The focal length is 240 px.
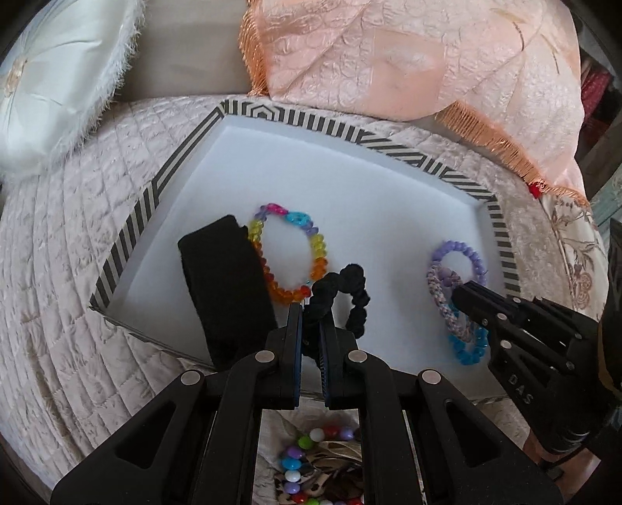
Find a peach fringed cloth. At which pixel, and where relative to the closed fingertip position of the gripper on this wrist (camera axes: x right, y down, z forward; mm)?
(389, 58), offset (108, -294, 94)

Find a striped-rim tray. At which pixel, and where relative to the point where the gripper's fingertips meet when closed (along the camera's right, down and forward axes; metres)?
(183,155), offset (-0.105, -0.118, 0.040)

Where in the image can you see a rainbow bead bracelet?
(317, 249)

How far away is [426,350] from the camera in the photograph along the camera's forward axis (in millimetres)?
159

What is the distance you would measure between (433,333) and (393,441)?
0.150 meters

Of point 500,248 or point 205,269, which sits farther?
point 500,248

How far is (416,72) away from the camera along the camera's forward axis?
0.227 meters

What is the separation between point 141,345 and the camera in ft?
0.424

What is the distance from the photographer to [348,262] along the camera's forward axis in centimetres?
18.0

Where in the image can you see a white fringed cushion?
(58, 89)

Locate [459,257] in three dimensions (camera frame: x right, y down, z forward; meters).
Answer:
(0.152, 0.003, 0.206)

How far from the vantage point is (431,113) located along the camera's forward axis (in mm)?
274

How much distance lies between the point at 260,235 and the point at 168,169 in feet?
0.304

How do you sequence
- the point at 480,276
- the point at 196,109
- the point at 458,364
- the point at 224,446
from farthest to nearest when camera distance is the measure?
the point at 196,109 > the point at 480,276 > the point at 458,364 > the point at 224,446

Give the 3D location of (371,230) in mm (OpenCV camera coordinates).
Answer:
(54, -20, 198)

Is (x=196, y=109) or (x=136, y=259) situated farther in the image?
(x=196, y=109)

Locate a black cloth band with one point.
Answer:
(222,280)

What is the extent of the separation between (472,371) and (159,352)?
0.248 metres

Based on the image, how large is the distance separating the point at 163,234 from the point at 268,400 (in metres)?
0.155

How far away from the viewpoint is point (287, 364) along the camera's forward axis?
3.01 inches

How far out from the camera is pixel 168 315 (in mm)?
141

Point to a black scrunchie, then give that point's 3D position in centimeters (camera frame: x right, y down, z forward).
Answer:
(356, 299), at (3.1, 2.9, 14.9)

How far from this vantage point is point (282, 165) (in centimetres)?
21.4
